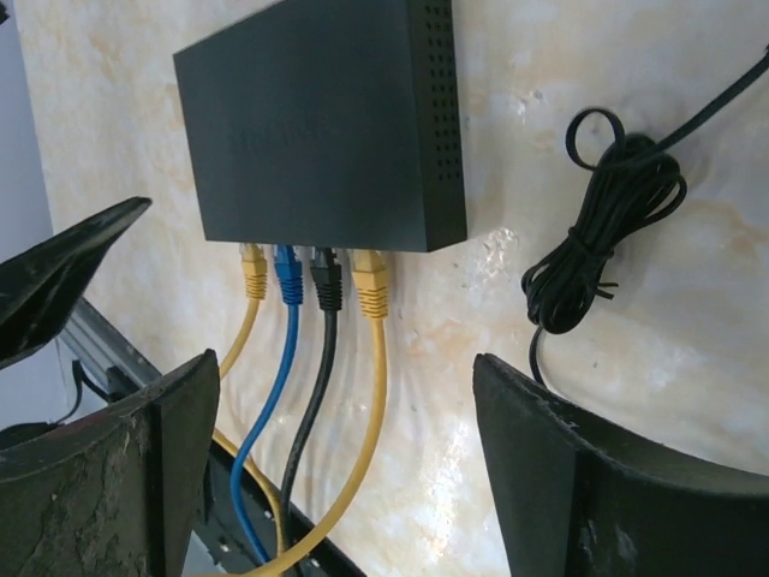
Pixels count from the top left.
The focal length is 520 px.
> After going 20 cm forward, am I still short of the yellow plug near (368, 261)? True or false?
False
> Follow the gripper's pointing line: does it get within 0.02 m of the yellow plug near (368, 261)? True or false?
False
